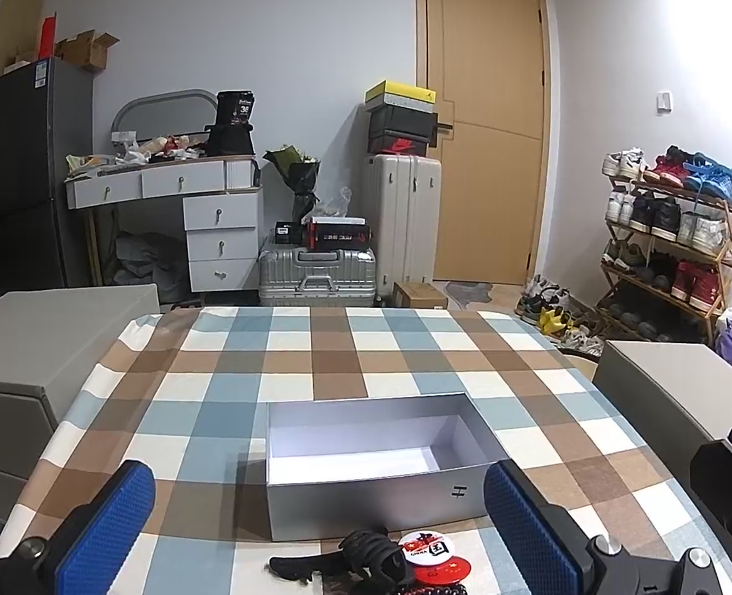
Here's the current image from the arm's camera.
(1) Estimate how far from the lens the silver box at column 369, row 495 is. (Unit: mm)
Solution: Roughly 239 millimeters.
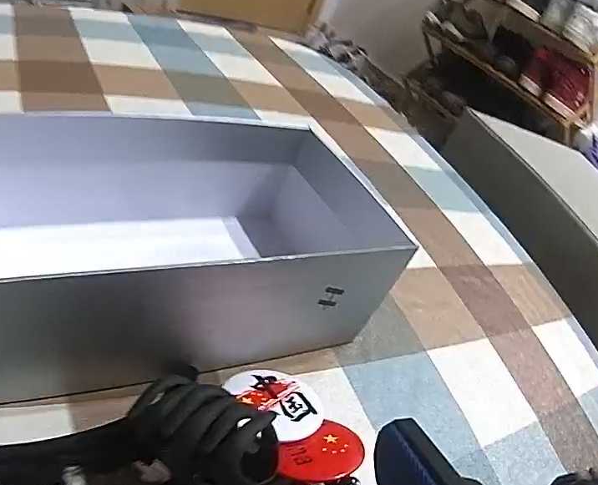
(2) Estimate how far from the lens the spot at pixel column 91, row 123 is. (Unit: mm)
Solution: Roughly 206 millimeters.
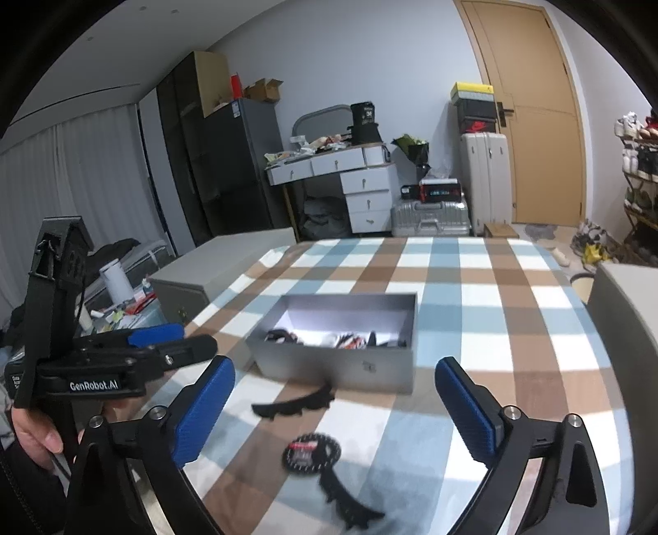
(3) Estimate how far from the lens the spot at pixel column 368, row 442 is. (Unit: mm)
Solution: Roughly 197 millimeters.
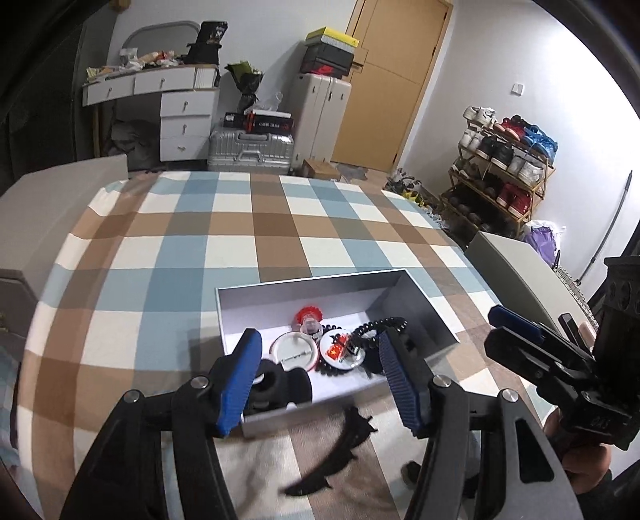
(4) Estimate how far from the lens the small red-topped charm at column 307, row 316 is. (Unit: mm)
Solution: Roughly 221 millimeters.
